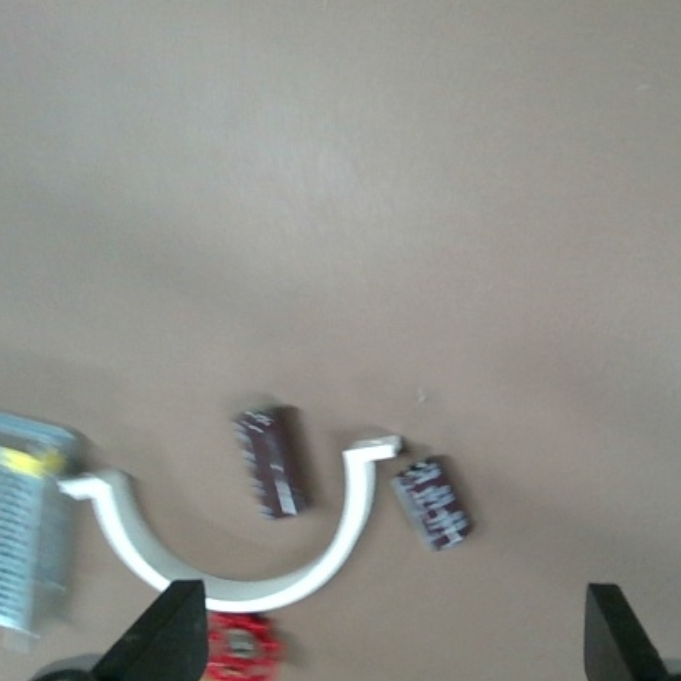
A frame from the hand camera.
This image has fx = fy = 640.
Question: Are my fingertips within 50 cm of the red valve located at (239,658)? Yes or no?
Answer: yes

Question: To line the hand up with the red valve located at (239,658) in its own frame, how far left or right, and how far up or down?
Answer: left 10.4 cm, down 12.0 cm

